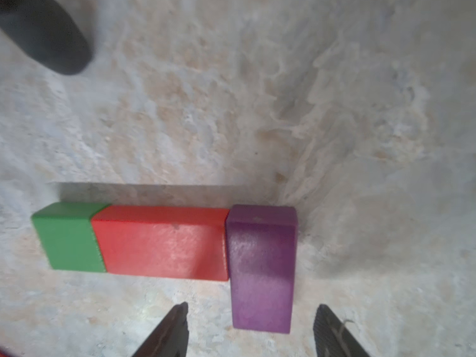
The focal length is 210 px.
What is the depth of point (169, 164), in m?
0.100
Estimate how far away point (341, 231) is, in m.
0.100
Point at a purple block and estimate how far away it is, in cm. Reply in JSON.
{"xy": [260, 268], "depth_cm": 9.3}
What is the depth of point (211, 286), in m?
0.122
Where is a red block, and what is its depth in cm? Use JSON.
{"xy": [162, 244], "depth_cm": 9.7}
